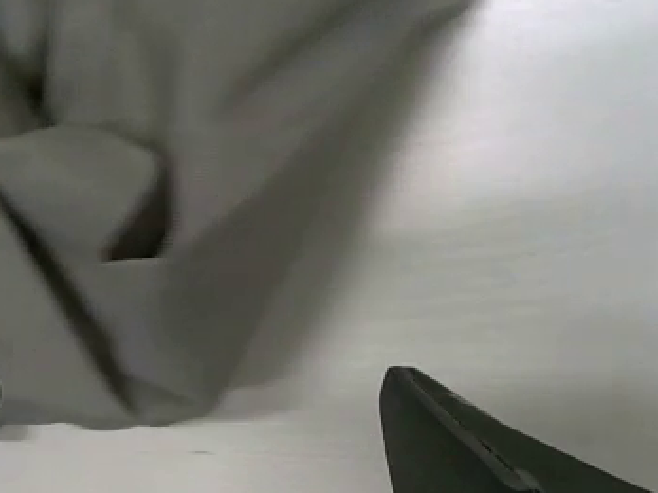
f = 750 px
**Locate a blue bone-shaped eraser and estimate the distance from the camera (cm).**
I can't spot any blue bone-shaped eraser.

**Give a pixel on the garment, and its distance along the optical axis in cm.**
(x=86, y=78), 26.4 centimeters

